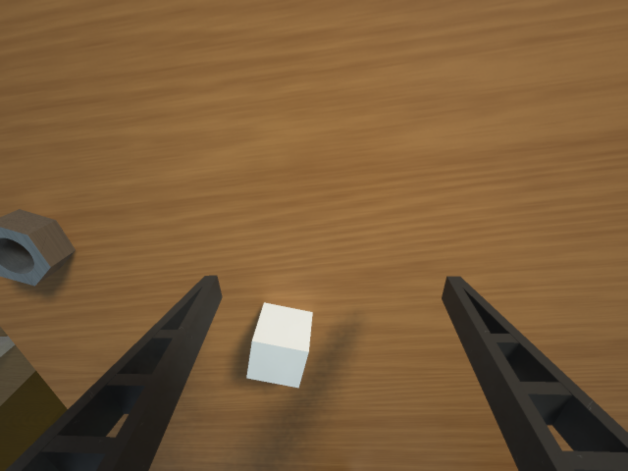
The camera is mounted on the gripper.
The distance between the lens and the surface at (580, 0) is 4.1 inches.
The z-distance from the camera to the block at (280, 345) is 6.0 inches.
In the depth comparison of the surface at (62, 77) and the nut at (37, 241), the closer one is the surface at (62, 77).
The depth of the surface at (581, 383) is 7.5 inches.
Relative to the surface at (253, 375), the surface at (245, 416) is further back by 2.6 inches.
